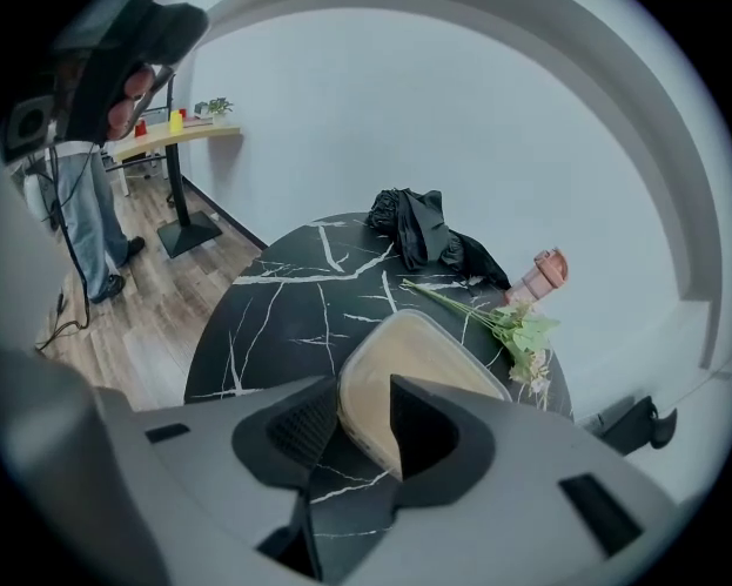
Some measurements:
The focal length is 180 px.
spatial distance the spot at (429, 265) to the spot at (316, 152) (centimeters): 61.3
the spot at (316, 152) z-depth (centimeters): 54.9
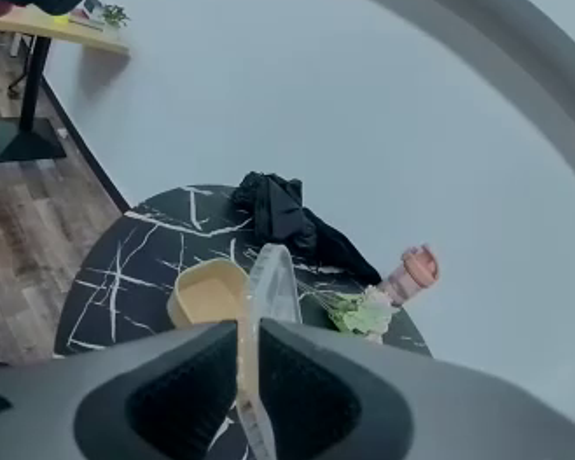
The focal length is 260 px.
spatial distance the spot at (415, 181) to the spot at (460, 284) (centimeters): 31.8
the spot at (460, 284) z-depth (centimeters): 69.3
